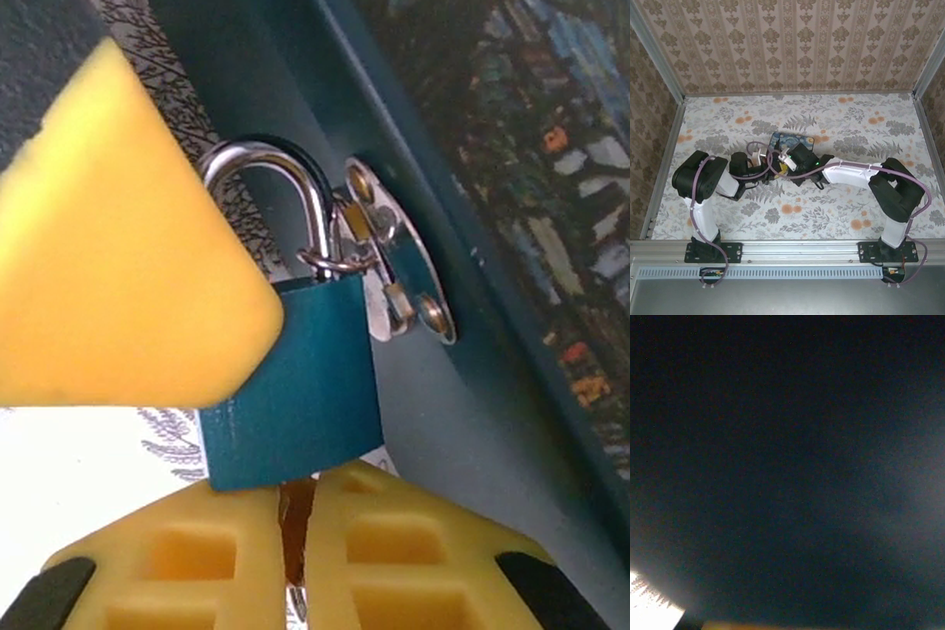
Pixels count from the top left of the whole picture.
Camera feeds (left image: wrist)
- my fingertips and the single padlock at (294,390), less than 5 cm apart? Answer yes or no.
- yes
